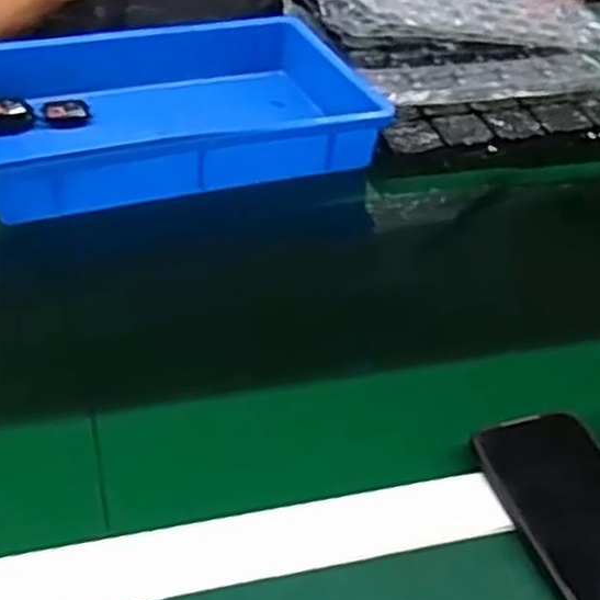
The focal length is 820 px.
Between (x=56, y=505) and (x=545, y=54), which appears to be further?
(x=545, y=54)

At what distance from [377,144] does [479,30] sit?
170mm

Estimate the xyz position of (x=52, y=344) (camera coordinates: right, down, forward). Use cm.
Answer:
(-34.1, 6.1, 110.9)

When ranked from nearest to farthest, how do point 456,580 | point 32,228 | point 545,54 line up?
point 456,580 → point 545,54 → point 32,228

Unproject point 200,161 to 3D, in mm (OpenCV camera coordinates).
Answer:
(-87, -120, 707)

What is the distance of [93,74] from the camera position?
0.83 m

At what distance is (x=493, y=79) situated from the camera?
851 millimetres

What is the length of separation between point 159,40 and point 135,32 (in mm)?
27

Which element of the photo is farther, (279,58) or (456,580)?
(279,58)

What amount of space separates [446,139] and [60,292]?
21.62 inches

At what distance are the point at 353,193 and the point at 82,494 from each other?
45.2 cm

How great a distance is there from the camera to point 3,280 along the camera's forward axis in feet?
3.52

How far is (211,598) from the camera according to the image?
0.43m

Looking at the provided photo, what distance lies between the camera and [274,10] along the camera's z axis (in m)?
0.95

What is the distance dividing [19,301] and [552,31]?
72.9 centimetres

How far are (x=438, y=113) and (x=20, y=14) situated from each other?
18.66 inches

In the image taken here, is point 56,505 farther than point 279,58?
No

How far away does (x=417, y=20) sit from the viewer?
811mm

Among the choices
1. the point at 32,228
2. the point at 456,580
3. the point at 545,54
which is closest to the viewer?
the point at 456,580

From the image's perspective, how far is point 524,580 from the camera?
46.9 cm

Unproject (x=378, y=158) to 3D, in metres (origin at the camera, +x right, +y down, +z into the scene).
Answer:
(0.075, -0.136, 0.792)

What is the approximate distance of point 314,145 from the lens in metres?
0.74

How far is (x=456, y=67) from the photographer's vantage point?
0.88 m
